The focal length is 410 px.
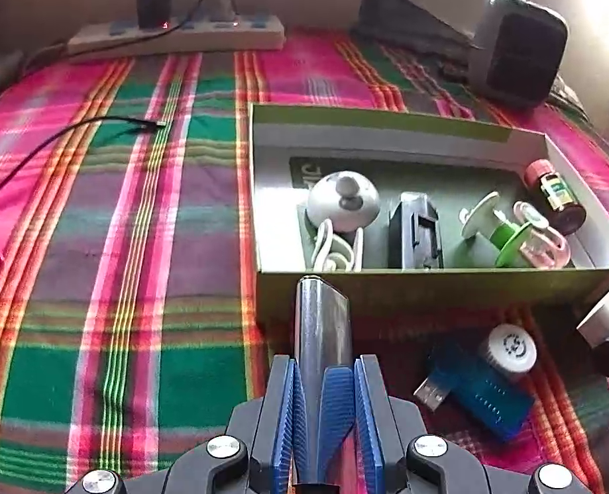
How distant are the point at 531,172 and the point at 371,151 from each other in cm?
12.4

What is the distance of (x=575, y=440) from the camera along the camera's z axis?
152 mm

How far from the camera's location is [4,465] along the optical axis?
116 millimetres

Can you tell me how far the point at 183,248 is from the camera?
0.684 ft

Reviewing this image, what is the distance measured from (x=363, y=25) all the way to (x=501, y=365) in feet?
1.716

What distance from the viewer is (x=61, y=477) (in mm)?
120

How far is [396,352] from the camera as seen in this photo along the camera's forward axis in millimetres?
181

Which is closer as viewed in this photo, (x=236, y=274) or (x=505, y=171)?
(x=236, y=274)

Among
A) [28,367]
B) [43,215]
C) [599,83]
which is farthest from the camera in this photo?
[599,83]

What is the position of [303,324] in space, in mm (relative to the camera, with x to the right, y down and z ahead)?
(0, 24, 123)

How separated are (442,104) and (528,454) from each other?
0.337m

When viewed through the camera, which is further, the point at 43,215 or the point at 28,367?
the point at 43,215

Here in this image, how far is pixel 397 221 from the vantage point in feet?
0.710

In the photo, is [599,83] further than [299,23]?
Yes

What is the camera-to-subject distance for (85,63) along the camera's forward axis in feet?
1.260

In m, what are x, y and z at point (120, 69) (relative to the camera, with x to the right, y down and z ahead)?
(-0.194, -0.188, 0.372)

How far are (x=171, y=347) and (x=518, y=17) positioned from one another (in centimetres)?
45.7

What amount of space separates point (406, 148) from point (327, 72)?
0.528 ft

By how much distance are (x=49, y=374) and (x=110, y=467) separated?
5.2 centimetres

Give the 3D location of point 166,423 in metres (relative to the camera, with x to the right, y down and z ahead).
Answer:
(-0.056, 0.069, 0.145)

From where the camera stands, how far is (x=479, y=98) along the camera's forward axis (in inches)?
16.85

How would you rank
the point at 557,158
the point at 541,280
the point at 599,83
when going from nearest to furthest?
the point at 541,280, the point at 557,158, the point at 599,83

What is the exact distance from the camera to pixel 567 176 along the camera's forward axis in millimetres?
269
